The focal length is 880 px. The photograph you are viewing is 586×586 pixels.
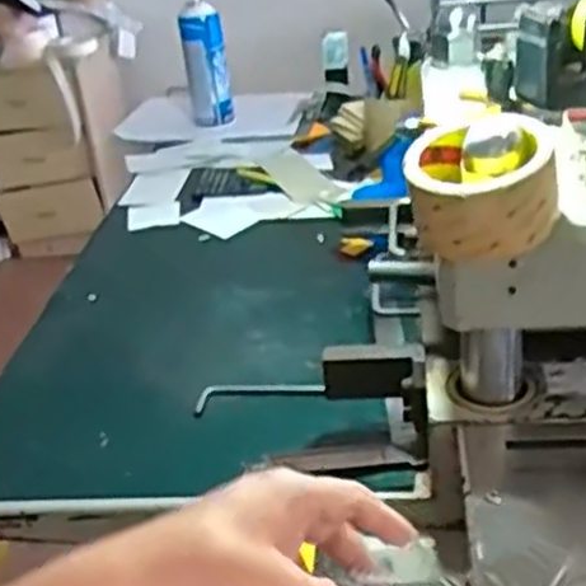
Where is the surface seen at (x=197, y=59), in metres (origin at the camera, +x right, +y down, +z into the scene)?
(-0.139, -0.340, 1.287)

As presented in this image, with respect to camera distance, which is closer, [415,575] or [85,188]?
[415,575]

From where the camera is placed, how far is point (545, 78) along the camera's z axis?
2.310 ft

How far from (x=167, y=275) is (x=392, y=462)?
16.04 inches

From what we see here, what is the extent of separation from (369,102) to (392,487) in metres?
0.688

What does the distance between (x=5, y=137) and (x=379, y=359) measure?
2204 mm

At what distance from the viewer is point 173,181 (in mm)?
1194

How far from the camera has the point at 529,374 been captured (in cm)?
64.8

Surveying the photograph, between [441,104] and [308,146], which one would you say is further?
[308,146]

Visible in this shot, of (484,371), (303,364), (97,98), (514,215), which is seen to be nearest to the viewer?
(514,215)

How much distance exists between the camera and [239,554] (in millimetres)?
386

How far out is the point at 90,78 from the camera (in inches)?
102.82

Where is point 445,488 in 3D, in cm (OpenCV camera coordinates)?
(11.3, 14.6, 65.4)

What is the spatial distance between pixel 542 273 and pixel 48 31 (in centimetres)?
231.5

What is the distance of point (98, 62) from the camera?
2.641 metres

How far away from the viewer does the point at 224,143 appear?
129.9 cm

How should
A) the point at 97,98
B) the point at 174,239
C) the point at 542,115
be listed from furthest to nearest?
the point at 97,98 → the point at 174,239 → the point at 542,115

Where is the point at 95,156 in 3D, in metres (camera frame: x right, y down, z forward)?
(-0.590, -0.408, 2.663)

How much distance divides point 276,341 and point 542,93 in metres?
0.330

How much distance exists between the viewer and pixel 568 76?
0.708 m

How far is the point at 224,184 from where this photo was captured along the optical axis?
3.864 ft

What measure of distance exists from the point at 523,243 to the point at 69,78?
2.194 metres

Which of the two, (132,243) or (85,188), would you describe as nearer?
(132,243)
